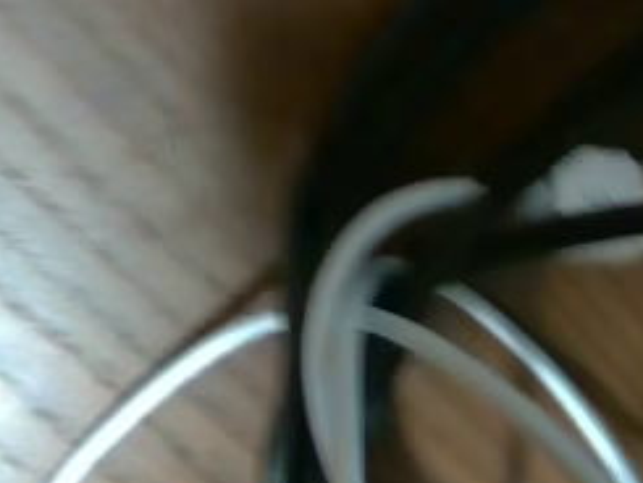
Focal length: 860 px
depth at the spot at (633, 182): 116 millimetres
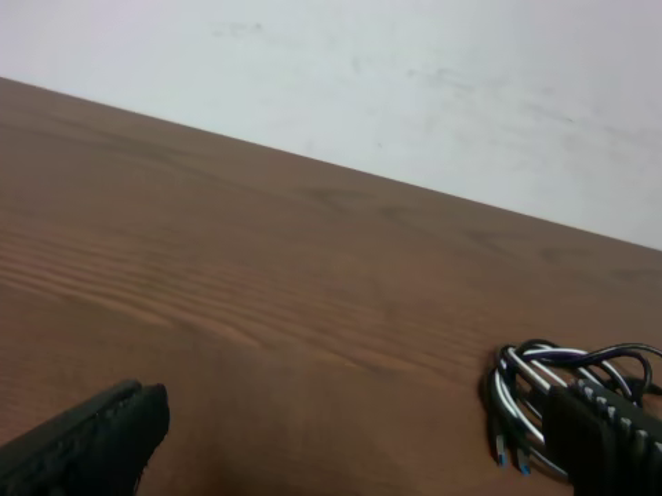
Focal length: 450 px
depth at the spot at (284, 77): 562 millimetres
